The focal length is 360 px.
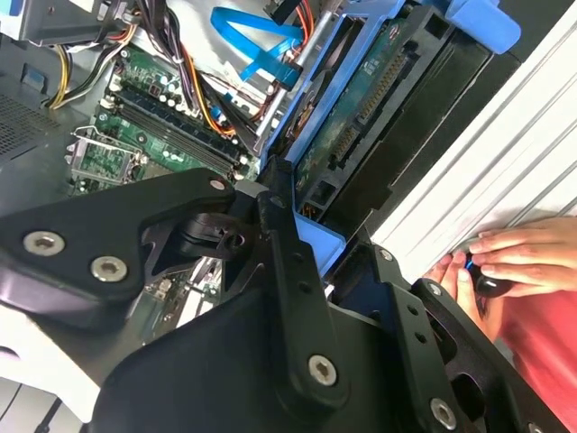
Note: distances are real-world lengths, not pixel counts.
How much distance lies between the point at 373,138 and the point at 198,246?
0.068m

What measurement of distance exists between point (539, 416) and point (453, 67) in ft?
0.318

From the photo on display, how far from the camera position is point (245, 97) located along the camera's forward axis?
1.066 ft

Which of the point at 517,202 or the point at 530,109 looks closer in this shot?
the point at 530,109

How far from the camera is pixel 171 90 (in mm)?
354

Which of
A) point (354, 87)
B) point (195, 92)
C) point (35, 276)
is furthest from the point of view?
point (195, 92)

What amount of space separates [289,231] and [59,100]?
358 millimetres

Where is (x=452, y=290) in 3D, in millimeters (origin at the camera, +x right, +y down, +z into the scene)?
(205, 95, 442)

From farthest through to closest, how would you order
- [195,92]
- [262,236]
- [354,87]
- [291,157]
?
[195,92] > [291,157] > [354,87] > [262,236]

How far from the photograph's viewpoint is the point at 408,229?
1.495 ft

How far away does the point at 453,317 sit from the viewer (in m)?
0.110

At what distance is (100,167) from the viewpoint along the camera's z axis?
1.328 ft

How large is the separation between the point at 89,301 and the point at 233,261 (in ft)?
0.169

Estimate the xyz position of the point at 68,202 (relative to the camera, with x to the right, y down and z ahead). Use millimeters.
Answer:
(-48, -2, 77)

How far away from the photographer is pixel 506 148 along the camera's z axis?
0.398 meters

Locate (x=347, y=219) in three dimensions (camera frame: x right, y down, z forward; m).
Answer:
(0.023, 0.002, 0.136)

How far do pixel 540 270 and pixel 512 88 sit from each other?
0.200 m

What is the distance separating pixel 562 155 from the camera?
0.400 meters

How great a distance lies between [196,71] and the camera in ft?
1.012

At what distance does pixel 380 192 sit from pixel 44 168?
1.126 feet

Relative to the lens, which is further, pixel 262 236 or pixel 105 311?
pixel 262 236

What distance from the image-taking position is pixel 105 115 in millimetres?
374

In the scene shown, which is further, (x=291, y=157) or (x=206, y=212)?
(x=291, y=157)
